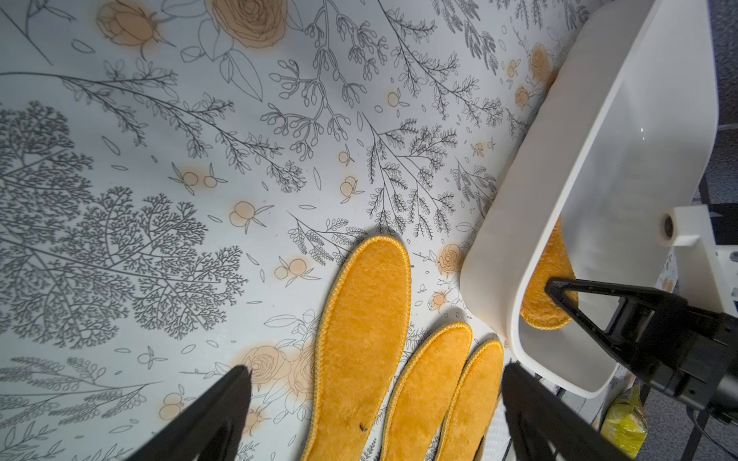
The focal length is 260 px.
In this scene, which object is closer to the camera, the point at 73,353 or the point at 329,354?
the point at 73,353

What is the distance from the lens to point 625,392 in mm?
546

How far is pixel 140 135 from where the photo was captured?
0.419 ft

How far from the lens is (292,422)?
0.644ft

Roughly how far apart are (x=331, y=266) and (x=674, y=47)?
394 mm

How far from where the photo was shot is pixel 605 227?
353 millimetres

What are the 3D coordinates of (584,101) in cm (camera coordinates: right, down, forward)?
(16.7, -9.4, 20.5)

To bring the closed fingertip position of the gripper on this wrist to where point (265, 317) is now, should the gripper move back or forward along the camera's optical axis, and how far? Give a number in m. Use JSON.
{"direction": "forward", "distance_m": 0.076}

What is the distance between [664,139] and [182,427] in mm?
526

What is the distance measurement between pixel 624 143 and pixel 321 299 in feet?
1.42

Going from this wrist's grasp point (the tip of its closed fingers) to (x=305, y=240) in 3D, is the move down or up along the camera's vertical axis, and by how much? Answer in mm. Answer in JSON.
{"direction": "up", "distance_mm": 43}

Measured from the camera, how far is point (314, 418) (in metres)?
0.19

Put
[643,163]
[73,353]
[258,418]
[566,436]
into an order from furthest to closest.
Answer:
[643,163]
[258,418]
[73,353]
[566,436]

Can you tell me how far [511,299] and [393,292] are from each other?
8.5 centimetres

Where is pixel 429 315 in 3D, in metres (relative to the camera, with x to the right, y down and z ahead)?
(0.054, 0.076, 0.245)

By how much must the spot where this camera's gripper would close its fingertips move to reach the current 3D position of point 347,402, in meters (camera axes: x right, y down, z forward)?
(-0.020, 0.078, 0.109)

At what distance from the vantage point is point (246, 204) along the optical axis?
0.15 meters

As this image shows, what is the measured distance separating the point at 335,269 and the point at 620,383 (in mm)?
695

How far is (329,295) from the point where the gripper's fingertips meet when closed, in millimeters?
99

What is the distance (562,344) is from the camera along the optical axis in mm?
327

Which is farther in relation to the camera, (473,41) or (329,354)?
(473,41)

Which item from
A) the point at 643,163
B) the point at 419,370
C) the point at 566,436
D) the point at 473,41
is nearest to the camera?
the point at 566,436

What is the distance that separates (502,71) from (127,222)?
0.29m

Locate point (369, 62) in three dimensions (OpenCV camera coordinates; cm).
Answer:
(-0.2, -10.5, 17.4)

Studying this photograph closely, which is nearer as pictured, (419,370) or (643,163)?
(419,370)

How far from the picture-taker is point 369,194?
0.19 metres

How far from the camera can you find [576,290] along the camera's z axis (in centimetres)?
24.2
